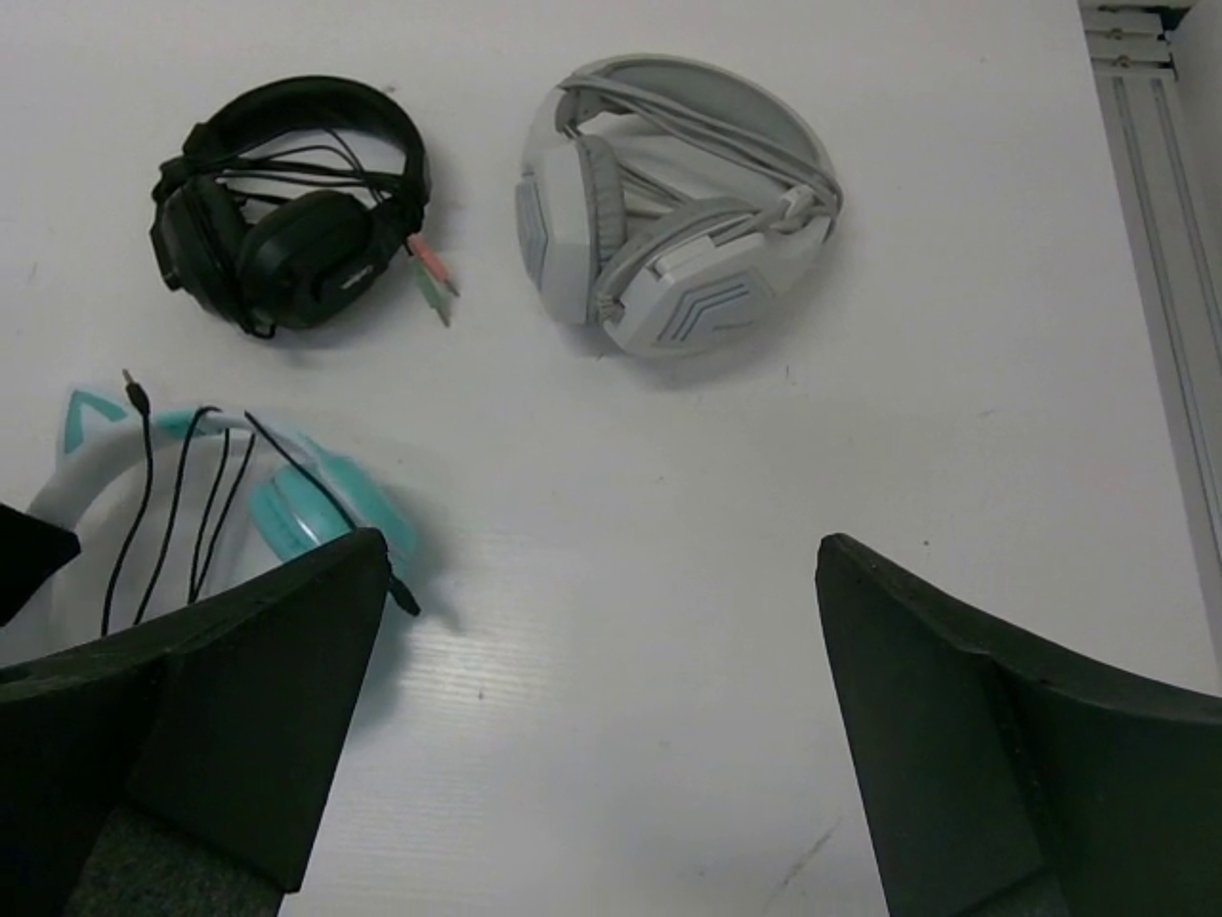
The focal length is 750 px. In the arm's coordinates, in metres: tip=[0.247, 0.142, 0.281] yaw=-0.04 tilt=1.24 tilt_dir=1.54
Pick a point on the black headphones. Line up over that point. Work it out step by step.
Black headphones: pixel (291, 268)
Where the gripper would land: (634, 673)
Offset right in the picture ≈ -0.189 m
Offset up in the picture ≈ 0.209 m
Picture right, in the arm's axes = (cos(yaw), sin(yaw)) = (cos(-0.04), sin(-0.04)) = (0.999, -0.040)
Picture up, in the arm's axes = (-sin(yaw), cos(yaw)) = (0.040, 0.999)
Move = offset right * picture right + offset up * picture up = -0.189 * (0.999, -0.040) + 0.209 * (0.040, 0.999) = (-0.180, 0.216) m
Goal = tip + move = (0.247, 0.142) + (-0.180, 0.216) = (0.067, 0.358) m
Distance to move = sqrt((-0.180)^2 + 0.216^2) = 0.281 m
Lined up before moving (within 0.02 m)? 0.281 >= 0.02, so no
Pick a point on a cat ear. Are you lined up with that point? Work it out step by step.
Cat ear: pixel (96, 409)
Where the gripper would land: (634, 673)
Offset right in the picture ≈ -0.312 m
Offset up in the picture ≈ 0.143 m
Picture right, in the arm's axes = (cos(yaw), sin(yaw)) = (cos(-0.04), sin(-0.04)) = (0.999, -0.040)
Picture up, in the arm's axes = (-sin(yaw), cos(yaw)) = (0.040, 0.999)
Move = offset right * picture right + offset up * picture up = -0.312 * (0.999, -0.040) + 0.143 * (0.040, 0.999) = (-0.306, 0.155) m
Goal = tip + move = (0.247, 0.142) + (-0.306, 0.155) = (-0.059, 0.297) m
Distance to move = sqrt((-0.306)^2 + 0.155^2) = 0.343 m
Lined up (within 0.02 m)? 0.343 >= 0.02, so no
